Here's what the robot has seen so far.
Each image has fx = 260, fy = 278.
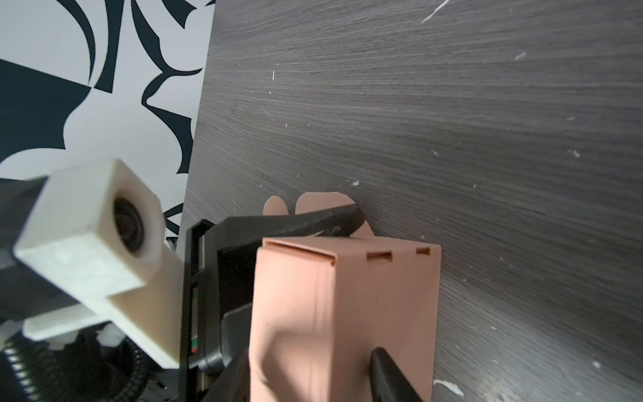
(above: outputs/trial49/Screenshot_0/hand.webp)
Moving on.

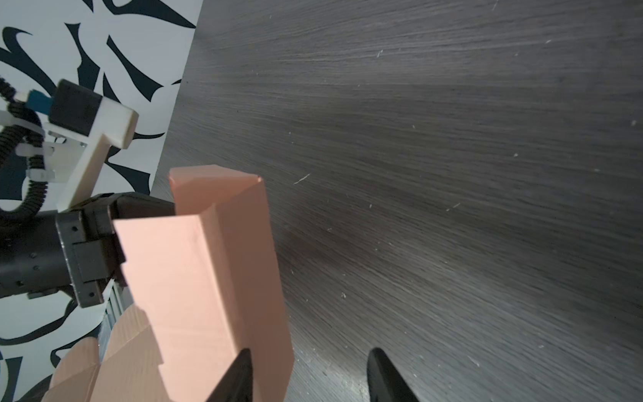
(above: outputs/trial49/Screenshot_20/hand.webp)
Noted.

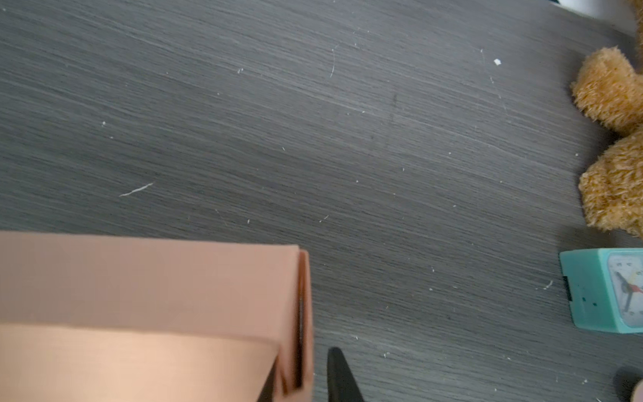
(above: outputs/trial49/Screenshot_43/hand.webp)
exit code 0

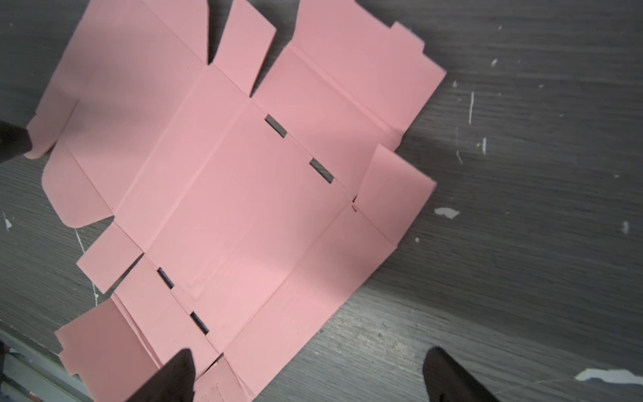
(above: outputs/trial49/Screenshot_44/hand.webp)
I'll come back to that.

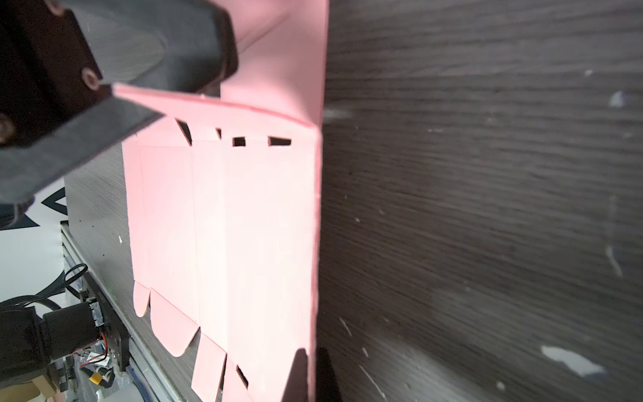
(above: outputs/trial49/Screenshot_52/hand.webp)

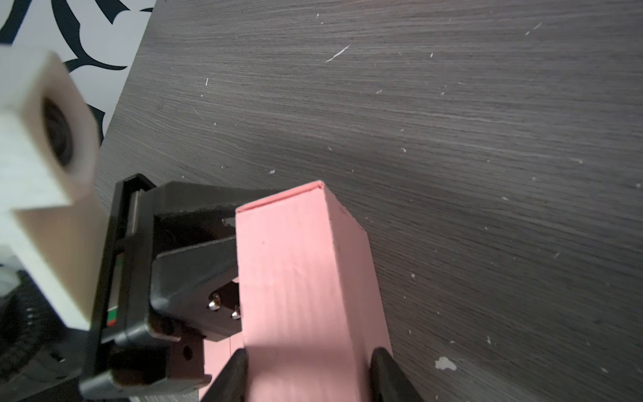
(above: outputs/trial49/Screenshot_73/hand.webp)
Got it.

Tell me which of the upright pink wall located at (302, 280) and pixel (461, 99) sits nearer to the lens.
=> The upright pink wall located at (302, 280)
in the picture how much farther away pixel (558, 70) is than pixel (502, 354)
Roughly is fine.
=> 0.02 meters
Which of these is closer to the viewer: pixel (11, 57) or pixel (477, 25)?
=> Pixel (11, 57)
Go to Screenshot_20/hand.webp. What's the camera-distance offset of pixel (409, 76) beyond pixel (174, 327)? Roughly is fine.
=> 0.11 meters
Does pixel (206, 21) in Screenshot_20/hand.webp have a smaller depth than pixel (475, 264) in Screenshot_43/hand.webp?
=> Nope
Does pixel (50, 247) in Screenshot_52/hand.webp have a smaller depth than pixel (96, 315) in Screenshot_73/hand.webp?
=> Nope
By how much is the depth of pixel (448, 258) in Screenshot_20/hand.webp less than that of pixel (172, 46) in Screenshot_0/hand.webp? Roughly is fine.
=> 0.33 meters
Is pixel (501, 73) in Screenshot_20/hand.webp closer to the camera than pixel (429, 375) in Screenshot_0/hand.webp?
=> Nope
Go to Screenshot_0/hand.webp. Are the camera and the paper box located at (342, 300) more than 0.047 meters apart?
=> Yep
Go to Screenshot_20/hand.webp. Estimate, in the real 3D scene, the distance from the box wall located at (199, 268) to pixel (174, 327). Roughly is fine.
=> 0.03 meters
